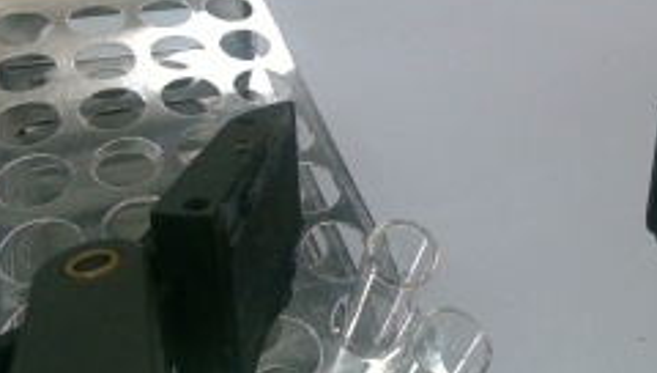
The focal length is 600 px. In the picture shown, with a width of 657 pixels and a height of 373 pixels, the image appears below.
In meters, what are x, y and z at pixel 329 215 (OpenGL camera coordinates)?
(0.001, -0.008, -0.177)

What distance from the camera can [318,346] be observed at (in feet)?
0.496

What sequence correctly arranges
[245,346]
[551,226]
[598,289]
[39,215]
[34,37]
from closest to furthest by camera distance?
[245,346]
[39,215]
[34,37]
[598,289]
[551,226]

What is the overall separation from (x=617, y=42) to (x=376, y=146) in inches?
8.32

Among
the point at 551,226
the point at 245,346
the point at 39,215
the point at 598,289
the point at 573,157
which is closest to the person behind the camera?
the point at 245,346

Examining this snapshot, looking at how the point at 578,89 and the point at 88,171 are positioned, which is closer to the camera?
the point at 88,171

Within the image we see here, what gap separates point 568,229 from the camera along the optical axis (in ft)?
0.905

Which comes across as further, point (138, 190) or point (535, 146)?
point (535, 146)

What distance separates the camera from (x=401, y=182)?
284 mm

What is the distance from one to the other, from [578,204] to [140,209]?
210 millimetres

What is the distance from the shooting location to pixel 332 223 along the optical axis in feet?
0.575

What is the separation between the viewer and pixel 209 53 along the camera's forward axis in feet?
0.713

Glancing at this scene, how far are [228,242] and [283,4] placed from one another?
0.312 m

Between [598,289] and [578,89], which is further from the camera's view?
[578,89]

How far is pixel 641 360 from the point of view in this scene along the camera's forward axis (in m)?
0.235

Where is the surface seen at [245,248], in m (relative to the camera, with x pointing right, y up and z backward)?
(-0.010, -0.008, -0.080)

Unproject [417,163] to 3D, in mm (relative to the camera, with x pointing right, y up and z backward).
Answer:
(45, 12, -293)

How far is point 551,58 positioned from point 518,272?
17.0cm

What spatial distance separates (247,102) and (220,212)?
0.132 metres

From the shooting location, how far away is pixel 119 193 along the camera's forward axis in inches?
6.91

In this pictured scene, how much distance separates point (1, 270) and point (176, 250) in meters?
0.103

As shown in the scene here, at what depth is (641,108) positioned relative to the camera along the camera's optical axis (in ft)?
1.119

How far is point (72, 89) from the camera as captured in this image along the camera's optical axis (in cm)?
20.0
